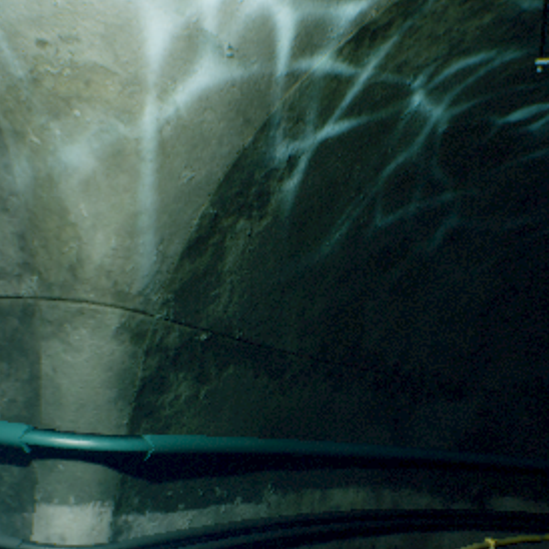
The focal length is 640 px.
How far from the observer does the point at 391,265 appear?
4476mm

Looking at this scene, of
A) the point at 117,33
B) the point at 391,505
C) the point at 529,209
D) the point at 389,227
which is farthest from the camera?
the point at 391,505

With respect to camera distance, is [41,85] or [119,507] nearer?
[41,85]

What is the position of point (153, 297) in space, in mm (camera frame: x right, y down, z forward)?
(-546, 132, 3079)

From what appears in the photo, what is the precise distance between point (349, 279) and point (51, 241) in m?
2.00

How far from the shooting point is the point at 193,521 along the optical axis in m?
3.45

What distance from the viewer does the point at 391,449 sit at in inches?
189

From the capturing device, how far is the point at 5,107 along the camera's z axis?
283 centimetres

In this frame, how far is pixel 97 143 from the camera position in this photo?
110 inches

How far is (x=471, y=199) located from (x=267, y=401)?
1.94 meters

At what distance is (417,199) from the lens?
13.8ft

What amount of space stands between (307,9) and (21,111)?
1193 millimetres

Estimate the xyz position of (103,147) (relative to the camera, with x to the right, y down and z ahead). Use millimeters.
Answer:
(-662, -471, 2792)

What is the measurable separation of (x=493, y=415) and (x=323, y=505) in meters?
1.99

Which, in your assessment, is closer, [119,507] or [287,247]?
[119,507]

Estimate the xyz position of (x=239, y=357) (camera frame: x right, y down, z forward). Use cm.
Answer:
(-19, 50, 373)

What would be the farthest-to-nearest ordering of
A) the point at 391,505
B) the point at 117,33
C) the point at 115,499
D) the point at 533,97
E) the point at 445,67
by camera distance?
the point at 391,505 → the point at 533,97 → the point at 445,67 → the point at 115,499 → the point at 117,33

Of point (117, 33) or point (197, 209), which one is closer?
point (117, 33)

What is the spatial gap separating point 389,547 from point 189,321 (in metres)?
2.89

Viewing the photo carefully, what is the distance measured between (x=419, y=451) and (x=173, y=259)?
292cm

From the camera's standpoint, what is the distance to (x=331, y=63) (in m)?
3.05

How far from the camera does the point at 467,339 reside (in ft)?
17.3

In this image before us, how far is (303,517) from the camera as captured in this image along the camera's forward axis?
13.7 feet
